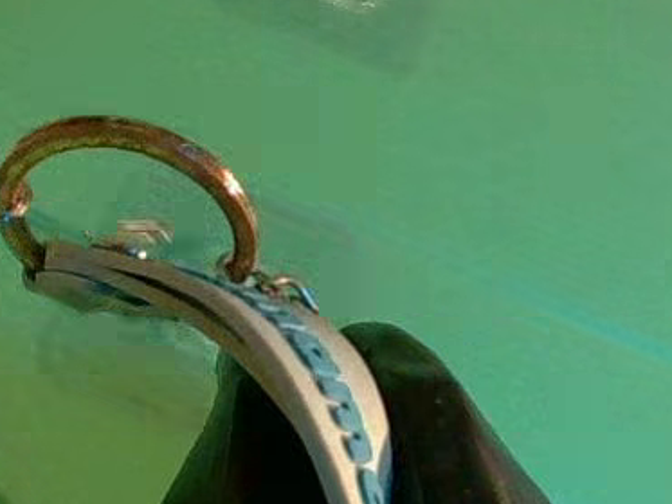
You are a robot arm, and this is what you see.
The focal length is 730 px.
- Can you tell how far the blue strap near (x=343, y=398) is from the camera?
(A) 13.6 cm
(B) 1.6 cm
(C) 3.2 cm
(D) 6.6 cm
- D
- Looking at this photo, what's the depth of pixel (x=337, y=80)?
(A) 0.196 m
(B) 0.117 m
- A
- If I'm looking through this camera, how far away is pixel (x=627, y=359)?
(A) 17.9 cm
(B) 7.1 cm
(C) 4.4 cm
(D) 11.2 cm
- A
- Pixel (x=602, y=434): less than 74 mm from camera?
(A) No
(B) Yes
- A
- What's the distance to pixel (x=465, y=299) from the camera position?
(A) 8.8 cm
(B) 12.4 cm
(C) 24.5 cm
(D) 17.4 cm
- D
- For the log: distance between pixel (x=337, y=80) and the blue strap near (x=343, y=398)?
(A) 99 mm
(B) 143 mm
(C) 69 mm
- B
